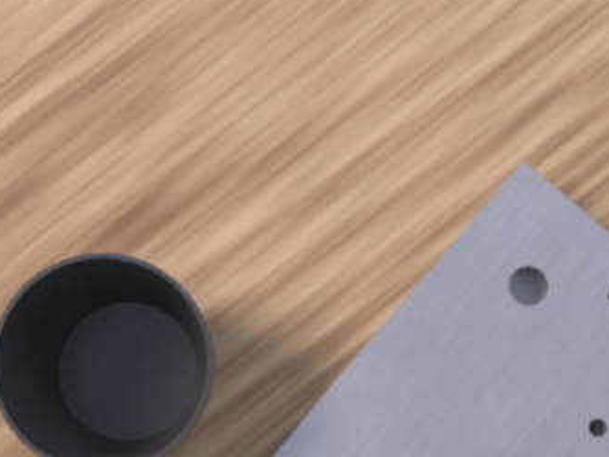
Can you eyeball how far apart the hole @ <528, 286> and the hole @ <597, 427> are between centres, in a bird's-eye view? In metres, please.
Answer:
0.05
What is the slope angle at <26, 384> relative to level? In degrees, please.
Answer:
80
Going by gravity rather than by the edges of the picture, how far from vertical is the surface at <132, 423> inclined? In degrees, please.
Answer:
90
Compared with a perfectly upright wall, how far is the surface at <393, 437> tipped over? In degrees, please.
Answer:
90
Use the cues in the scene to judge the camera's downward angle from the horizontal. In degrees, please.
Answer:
81
